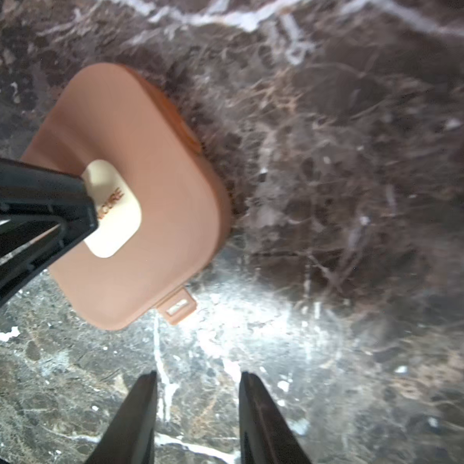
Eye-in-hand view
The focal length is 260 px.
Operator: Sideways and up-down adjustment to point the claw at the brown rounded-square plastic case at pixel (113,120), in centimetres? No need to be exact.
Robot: left by 4, up by 8
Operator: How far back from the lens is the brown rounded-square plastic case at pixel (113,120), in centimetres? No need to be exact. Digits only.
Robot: 12
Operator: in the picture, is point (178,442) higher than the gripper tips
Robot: no
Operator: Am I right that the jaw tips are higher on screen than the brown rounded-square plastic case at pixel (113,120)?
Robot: no
